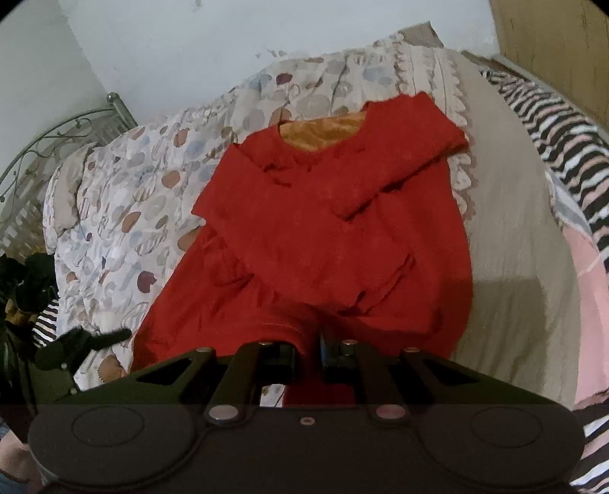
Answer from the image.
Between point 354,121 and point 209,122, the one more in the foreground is point 354,121.
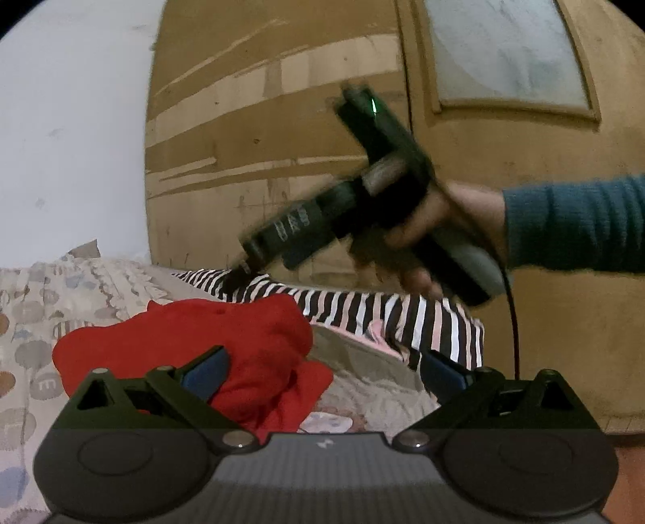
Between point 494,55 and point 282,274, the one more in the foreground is point 494,55.
